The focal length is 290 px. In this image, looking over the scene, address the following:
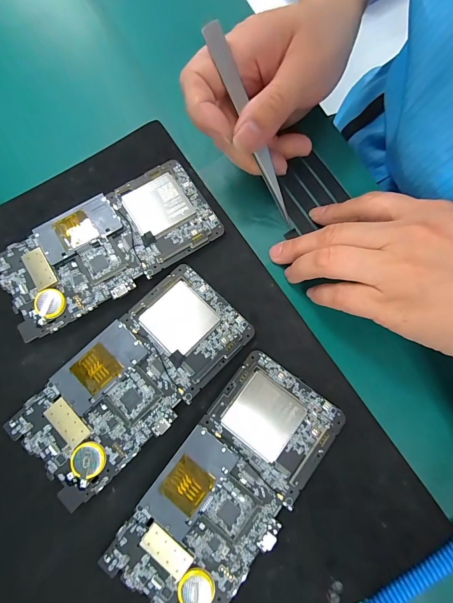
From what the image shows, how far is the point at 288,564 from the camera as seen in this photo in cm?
16.4

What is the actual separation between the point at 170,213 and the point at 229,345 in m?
0.105

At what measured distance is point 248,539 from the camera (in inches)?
6.35

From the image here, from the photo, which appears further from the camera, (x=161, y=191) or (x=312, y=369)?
(x=161, y=191)

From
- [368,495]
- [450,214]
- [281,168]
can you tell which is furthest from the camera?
[281,168]

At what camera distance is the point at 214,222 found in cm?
21.7

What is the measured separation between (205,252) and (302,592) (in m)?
0.221

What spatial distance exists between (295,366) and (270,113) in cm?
15.4

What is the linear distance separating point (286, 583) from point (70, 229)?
0.266 metres

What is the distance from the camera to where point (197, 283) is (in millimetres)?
206

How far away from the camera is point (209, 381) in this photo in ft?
0.614

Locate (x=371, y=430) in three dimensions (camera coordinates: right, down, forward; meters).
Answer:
(0.091, 0.083, 0.184)

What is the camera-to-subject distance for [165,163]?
227 millimetres

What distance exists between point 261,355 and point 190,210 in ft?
0.381

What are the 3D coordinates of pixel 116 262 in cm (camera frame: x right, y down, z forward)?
(-7.9, -2.7, 20.5)

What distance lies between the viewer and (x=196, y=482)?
0.167 meters

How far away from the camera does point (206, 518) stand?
0.164 metres

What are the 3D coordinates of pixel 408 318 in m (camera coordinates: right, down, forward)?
(0.090, 0.009, 0.148)

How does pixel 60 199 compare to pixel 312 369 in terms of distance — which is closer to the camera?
pixel 312 369

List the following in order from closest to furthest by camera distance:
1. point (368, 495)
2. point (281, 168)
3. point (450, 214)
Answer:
point (450, 214), point (368, 495), point (281, 168)

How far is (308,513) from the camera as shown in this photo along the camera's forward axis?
0.170 m

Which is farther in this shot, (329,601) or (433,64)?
(433,64)

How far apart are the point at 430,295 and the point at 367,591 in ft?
0.571
